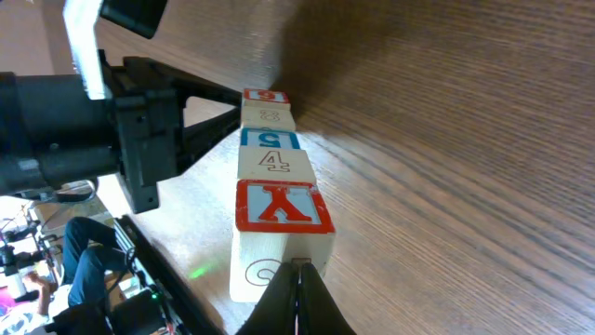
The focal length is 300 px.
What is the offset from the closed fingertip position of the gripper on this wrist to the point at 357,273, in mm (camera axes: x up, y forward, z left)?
(-40, 118, -44)

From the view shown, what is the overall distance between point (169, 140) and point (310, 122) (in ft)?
0.308

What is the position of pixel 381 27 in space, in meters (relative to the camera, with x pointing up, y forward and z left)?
(0.074, 0.160, -0.046)

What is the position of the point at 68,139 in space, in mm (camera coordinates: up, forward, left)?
(13, 146, 110)

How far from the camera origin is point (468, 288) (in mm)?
162

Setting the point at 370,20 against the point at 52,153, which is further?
the point at 370,20

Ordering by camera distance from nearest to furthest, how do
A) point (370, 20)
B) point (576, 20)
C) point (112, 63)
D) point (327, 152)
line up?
point (576, 20) → point (370, 20) → point (327, 152) → point (112, 63)

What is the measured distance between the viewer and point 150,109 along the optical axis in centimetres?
14.2

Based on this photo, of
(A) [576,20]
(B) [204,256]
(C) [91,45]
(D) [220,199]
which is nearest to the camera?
(A) [576,20]

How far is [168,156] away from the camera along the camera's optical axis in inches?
6.24

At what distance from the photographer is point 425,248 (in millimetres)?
174

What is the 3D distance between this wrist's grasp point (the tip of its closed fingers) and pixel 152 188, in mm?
102

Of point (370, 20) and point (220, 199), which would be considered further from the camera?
point (220, 199)

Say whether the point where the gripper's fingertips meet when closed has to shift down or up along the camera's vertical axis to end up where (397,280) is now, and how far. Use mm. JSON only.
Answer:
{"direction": "down", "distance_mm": 38}

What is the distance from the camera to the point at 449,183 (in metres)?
0.156

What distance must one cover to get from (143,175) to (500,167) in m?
0.173

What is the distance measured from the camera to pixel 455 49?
5.50 inches

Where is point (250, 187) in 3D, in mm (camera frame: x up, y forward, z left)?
(-7, 107, 16)

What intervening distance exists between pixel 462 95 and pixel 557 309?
0.107 meters

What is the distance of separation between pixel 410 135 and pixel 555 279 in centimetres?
9.2

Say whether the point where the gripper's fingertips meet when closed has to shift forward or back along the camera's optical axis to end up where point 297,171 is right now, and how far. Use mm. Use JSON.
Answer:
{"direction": "forward", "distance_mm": 26}

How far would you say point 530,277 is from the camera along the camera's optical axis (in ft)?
0.463

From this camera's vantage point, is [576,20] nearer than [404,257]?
Yes

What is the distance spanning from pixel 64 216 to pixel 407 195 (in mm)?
2211

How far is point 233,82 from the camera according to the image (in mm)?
254

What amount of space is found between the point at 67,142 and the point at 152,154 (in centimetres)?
4.0

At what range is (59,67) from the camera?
62.8 centimetres
